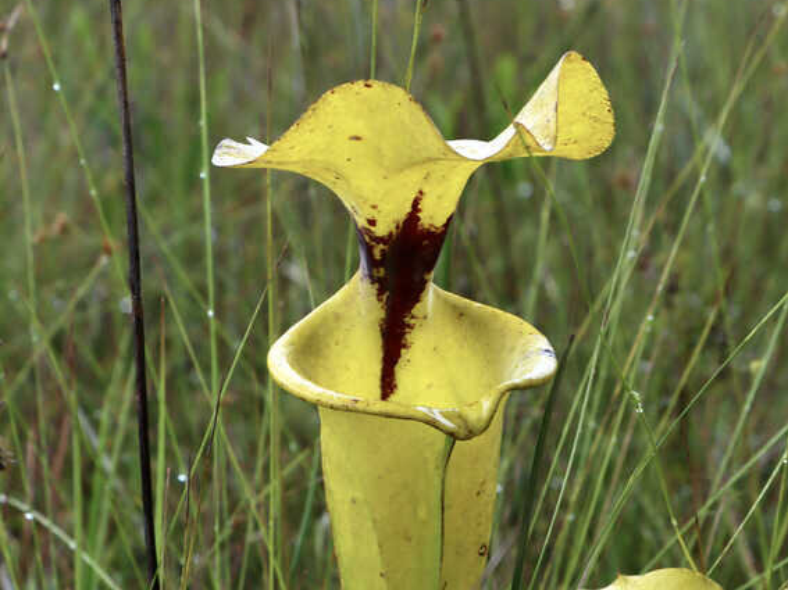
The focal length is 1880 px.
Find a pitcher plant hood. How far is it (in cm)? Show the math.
Pixel: (419, 175)
Edge pixels: (216, 163), (605, 95)
Span in pixels = √((605 - 216)² + (163 - 95)²) = 395 px
Actual span ≈ 17.5 cm
Depth = focal length × actual span / span in pixels = 1880 × 17.5 / 395 = 83.3 cm
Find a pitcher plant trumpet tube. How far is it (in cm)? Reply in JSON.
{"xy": [412, 421], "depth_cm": 85.2}
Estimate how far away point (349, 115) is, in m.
0.811
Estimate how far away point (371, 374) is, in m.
0.920
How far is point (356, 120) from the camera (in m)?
0.814
